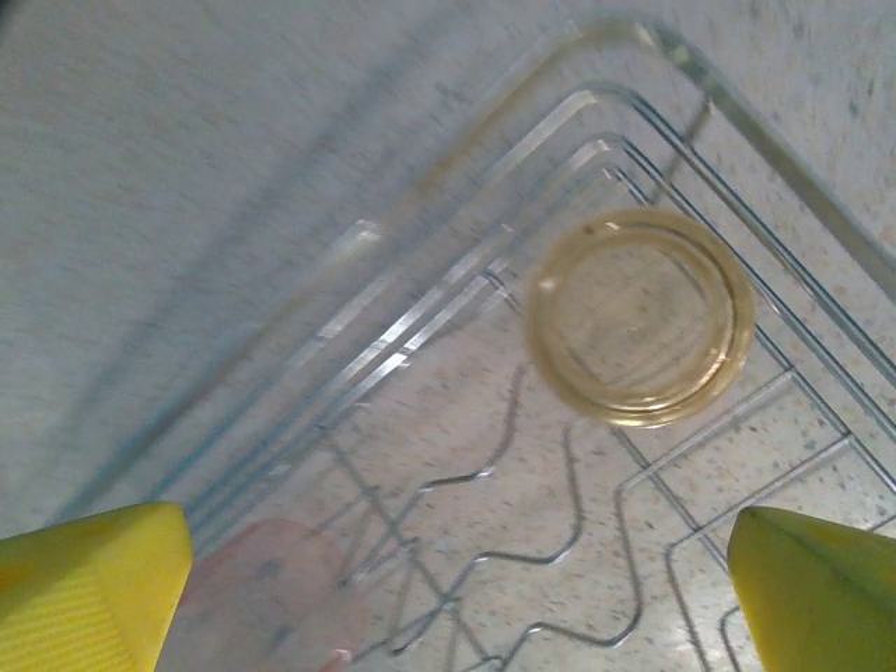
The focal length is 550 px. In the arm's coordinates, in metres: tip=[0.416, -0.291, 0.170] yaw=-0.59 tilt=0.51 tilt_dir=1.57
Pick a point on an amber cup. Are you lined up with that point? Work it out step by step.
Amber cup: pixel (641, 317)
Spot straight below the gripper: (563, 393)
Error right in the image ~ 0.031 m
Error up in the image ~ 0.036 m
Image right, in the arm's axes = (cos(yaw), sin(yaw)) = (cos(-0.59), sin(-0.59)) = (0.831, -0.556)
Image up, in the arm's axes = (-sin(yaw), cos(yaw)) = (0.556, 0.831)
Move = error right * image right + error up * image up = 0.031 * (0.831, -0.556) + 0.036 * (0.556, 0.831) = (0.046, 0.013) m
Goal = tip + move = (0.416, -0.291) + (0.046, 0.013) = (0.462, -0.278) m
Distance to move = sqrt(0.046**2 + 0.013**2) = 0.048 m
Lined up (within 0.02 m)? 0.048 >= 0.02, so no
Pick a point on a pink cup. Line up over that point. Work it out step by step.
Pink cup: pixel (266, 595)
Spot straight below the gripper: (563, 393)
Error right in the image ~ -0.165 m
Error up in the image ~ -0.126 m
Image right, in the arm's axes = (cos(yaw), sin(yaw)) = (cos(-0.59), sin(-0.59)) = (0.831, -0.556)
Image up, in the arm's axes = (-sin(yaw), cos(yaw)) = (0.556, 0.831)
Move = error right * image right + error up * image up = -0.165 * (0.831, -0.556) + (-0.126) * (0.556, 0.831) = (-0.207, -0.013) m
Goal = tip + move = (0.416, -0.291) + (-0.207, -0.013) = (0.209, -0.304) m
Distance to move = sqrt((-0.207)**2 + (-0.013)**2) = 0.207 m
Already lined up (within 0.02 m)? 0.207 >= 0.02, so no
